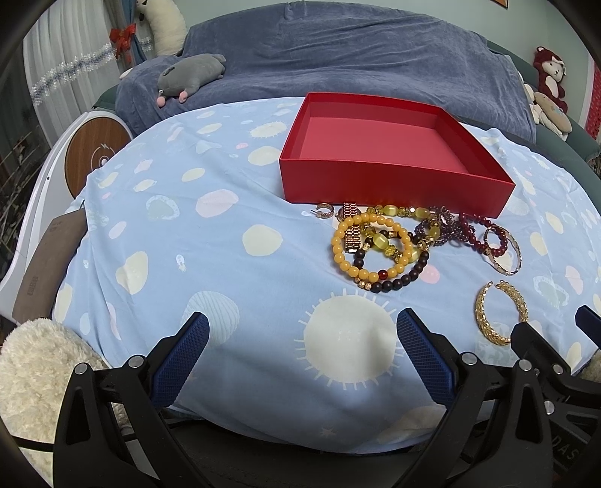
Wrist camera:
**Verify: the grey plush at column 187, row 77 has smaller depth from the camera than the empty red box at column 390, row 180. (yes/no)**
No.

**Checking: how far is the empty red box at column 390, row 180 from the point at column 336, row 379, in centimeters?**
Looks like 15.9 cm.

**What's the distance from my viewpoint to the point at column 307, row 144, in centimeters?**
That's 29.4 cm.

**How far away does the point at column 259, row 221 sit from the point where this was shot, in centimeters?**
20.5 cm, roughly.

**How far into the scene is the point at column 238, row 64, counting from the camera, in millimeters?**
Its depth is about 1029 mm.

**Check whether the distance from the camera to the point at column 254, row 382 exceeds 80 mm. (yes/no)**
Yes.

